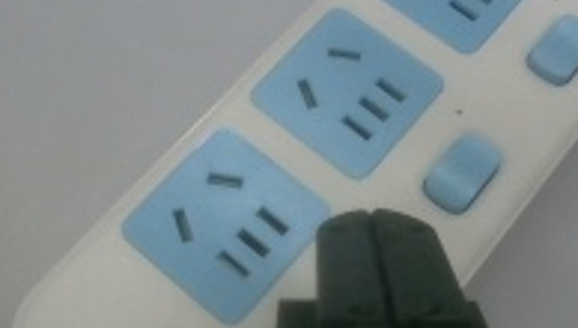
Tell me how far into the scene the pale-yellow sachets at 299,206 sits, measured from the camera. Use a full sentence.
I can't find the pale-yellow sachets in this picture.
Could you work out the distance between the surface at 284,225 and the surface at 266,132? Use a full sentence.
The estimated distance from the surface at 266,132 to the surface at 284,225 is 0.023m.
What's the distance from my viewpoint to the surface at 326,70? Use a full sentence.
The distance from the camera to the surface at 326,70 is 0.156m.
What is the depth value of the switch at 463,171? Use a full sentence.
In camera coordinates, the switch at 463,171 has a depth of 0.144m.
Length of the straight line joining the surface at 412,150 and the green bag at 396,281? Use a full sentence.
The camera can't see the green bag from here.
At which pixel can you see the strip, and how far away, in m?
338,144, 0.148m
